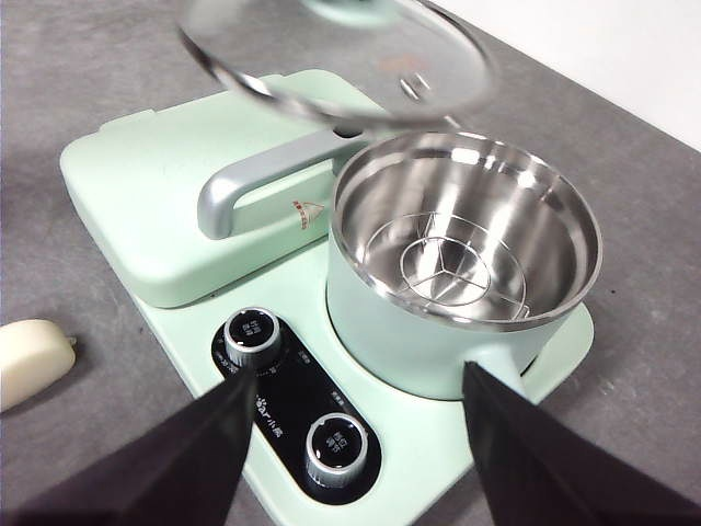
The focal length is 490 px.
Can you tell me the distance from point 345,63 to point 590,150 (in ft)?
1.075

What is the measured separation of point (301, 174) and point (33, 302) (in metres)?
0.228

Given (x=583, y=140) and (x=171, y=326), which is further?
(x=583, y=140)

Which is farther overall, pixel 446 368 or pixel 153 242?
pixel 153 242

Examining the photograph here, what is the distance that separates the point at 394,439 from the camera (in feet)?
0.924

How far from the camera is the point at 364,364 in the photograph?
1.007ft

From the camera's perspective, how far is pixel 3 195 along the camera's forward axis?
0.443m

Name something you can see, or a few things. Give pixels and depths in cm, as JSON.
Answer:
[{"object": "steamer", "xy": [395, 350], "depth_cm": 27.3}]

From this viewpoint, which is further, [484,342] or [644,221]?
[644,221]

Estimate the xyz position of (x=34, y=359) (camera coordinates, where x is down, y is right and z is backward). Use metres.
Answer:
(0.063, -0.206, -0.314)

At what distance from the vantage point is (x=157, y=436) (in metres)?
0.087

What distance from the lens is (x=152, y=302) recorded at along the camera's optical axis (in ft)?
1.038

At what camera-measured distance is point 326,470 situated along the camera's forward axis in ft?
0.817

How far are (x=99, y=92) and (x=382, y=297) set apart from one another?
481 mm

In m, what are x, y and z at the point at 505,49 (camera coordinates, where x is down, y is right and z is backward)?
(-0.311, 0.215, -0.728)

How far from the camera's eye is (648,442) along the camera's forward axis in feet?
1.168

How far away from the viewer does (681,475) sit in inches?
13.50

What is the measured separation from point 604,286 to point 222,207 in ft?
1.123
